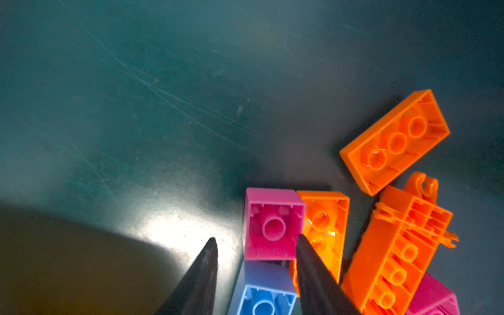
Question: Which way, rightward or leftward in the camera's view, must the orange brick at x=403, y=136 be slid to knock into the light-blue plastic brick at x=264, y=294?
Answer: Leftward.

Question: After a horizontal flip of the picture, which one should I tell a viewer is the rightmost, the magenta brick at x=273, y=217 or the orange brick at x=403, y=136?
Answer: The magenta brick.

Question: Printing this photo line by line beginning at the top, would the magenta brick at x=273, y=217 start printing later than the orange brick at x=403, y=136?
Answer: Yes.

Question: A horizontal line sweeps up the photo from the bottom edge. Which of the orange brick at x=403, y=136 or the magenta brick at x=273, y=217 does it touch first?
Answer: The magenta brick.

